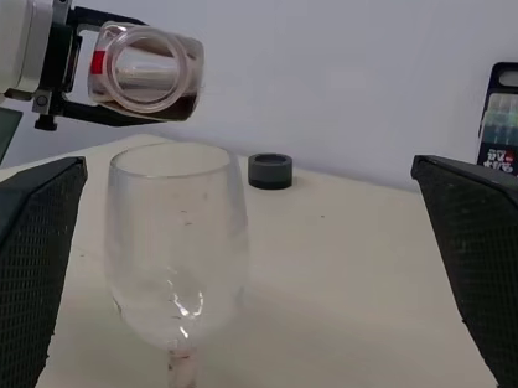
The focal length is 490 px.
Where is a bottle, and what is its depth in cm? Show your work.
Position in the image: (145, 73)
Opposite edges: (92, 62), (199, 81)
Span in the image = √((199 - 92)² + (81 - 62)²) = 109 px
Physical span ≈ 5.1 cm
Depth = focal length × physical span / span in the image = 490 × 5.1 / 109 = 22.9 cm
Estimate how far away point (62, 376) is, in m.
0.313
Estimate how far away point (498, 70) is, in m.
0.559
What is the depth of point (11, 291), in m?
0.066
